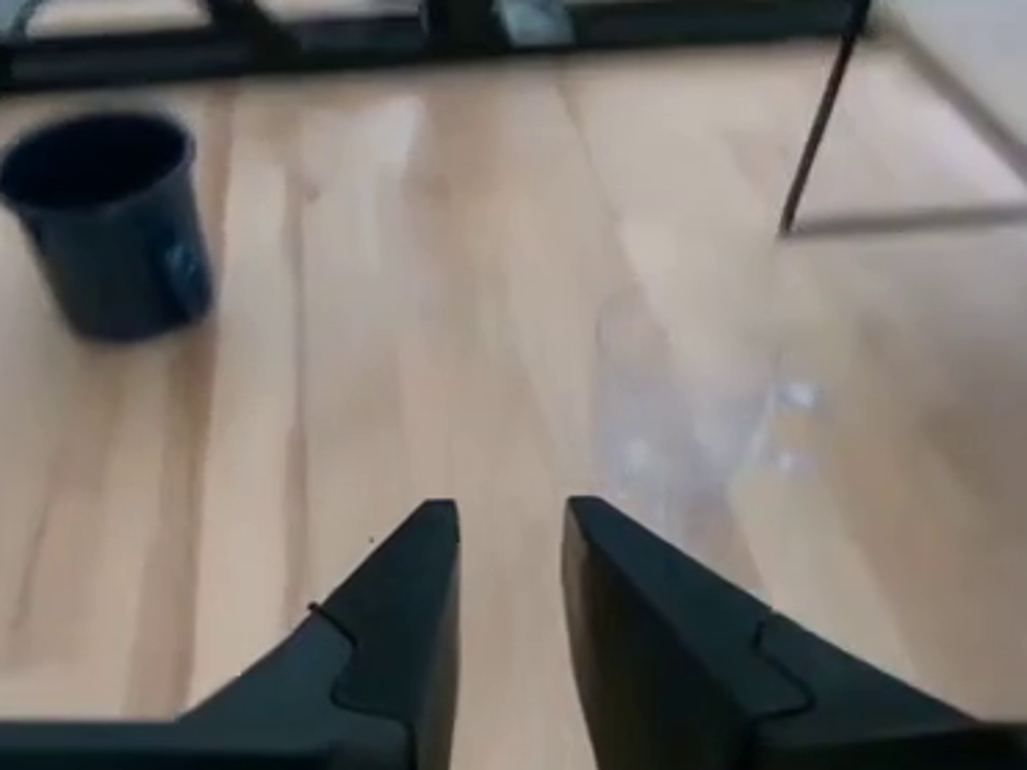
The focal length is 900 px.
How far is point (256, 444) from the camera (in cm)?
42.7
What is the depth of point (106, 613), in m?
0.37
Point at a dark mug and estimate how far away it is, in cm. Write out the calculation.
Pixel: (89, 181)
Edge pixels: (84, 114), (116, 339)
Size in the image = sqrt((116 - 84)^2 + (339 - 114)^2) = 227 px
Actual size ≈ 12.0 cm
Depth = focal length * actual size / size in the image = 900 * 12.0 / 227 = 47.6 cm
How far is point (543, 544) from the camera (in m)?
0.39
